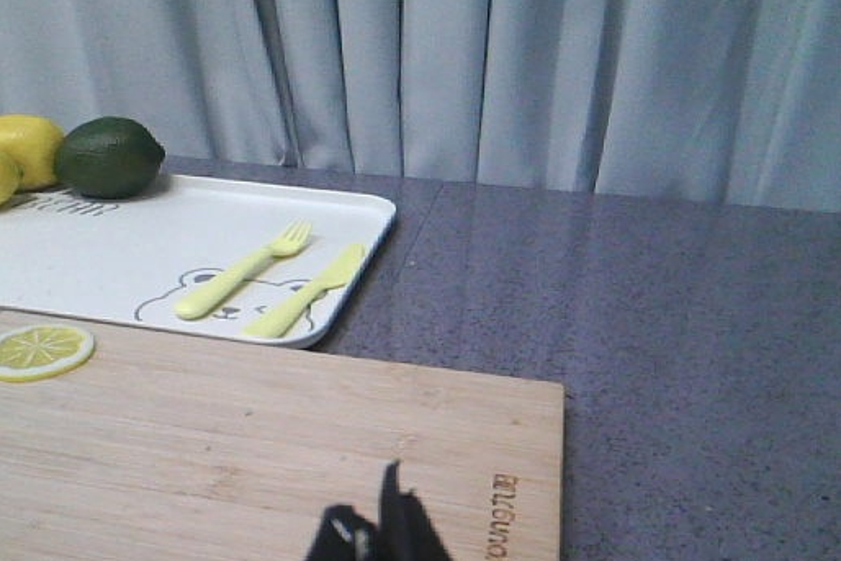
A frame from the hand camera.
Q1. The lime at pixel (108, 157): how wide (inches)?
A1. I'd say 3.4 in.

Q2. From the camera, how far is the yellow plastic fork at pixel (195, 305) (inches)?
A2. Looks like 20.2 in.

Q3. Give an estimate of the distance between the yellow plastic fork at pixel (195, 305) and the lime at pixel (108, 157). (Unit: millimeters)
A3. Around 219 mm.

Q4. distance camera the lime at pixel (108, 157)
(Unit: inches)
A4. Its depth is about 26.0 in.

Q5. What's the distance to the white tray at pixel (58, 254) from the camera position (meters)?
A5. About 0.593 m from the camera.

